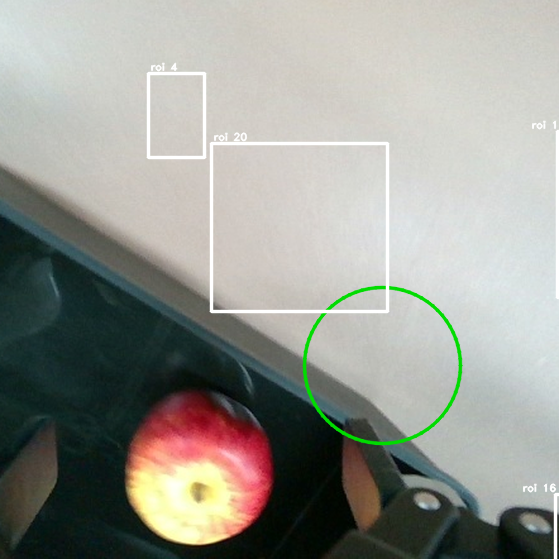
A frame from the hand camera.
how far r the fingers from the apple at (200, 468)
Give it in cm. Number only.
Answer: 8.0
